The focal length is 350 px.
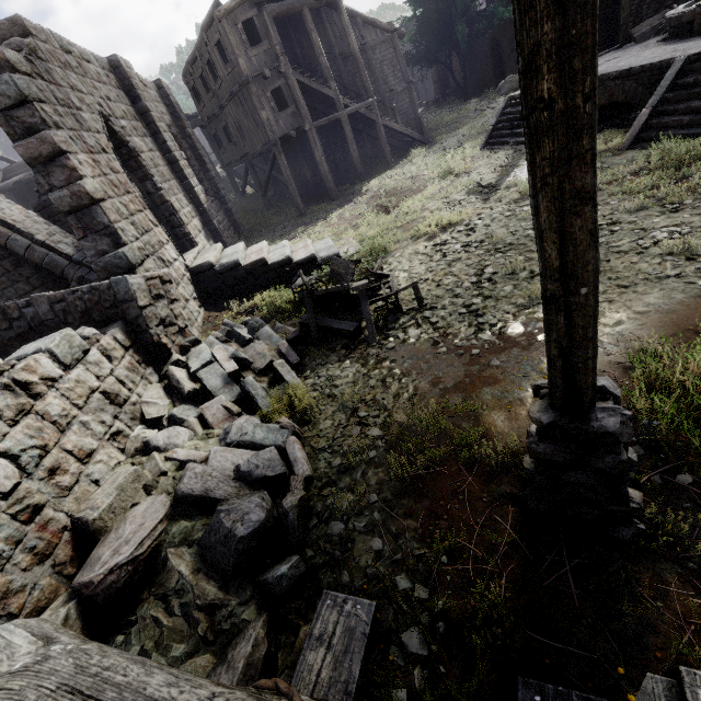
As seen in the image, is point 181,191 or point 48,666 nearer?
point 48,666

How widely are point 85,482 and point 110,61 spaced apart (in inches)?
549

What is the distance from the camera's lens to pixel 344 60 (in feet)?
70.9

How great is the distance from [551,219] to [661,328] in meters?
3.91

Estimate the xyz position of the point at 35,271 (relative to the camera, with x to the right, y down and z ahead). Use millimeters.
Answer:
(-12922, -3259, 14383)

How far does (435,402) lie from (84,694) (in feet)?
14.2

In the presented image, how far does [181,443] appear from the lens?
5.28 metres

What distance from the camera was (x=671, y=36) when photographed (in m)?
12.0

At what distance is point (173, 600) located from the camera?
3.39 metres

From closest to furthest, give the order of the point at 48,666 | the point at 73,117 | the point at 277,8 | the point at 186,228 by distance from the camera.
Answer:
the point at 48,666
the point at 73,117
the point at 186,228
the point at 277,8

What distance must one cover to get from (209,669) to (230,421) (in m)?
3.28

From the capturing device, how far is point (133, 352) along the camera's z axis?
6.43 m

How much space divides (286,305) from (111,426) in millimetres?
5130

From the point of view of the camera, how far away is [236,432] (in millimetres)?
5148

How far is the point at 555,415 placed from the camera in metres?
2.57

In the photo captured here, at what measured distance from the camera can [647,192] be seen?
720 cm

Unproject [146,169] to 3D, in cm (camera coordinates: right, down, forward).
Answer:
(-631, -560, 1083)

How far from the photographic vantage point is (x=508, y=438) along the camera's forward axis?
3867 millimetres

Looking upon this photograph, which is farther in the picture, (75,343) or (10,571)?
(75,343)

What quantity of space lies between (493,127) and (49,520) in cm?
1993

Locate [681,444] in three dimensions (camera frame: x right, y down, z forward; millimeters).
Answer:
(2805, 793, 2967)

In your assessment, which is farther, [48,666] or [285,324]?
[285,324]

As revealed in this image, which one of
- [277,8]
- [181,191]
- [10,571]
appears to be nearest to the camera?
[10,571]
